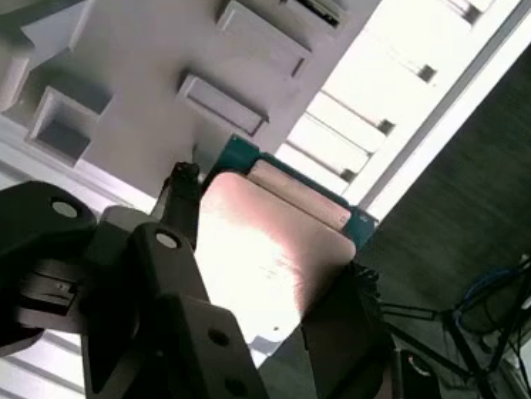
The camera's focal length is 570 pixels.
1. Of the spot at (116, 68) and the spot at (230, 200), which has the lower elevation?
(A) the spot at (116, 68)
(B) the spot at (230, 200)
(A)
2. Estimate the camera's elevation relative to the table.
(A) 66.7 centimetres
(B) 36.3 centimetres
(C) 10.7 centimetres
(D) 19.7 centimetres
(B)
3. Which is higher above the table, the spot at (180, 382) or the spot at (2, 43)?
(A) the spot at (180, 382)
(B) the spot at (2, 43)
(A)
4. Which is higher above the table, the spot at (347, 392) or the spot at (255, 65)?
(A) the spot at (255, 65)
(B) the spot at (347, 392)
(B)
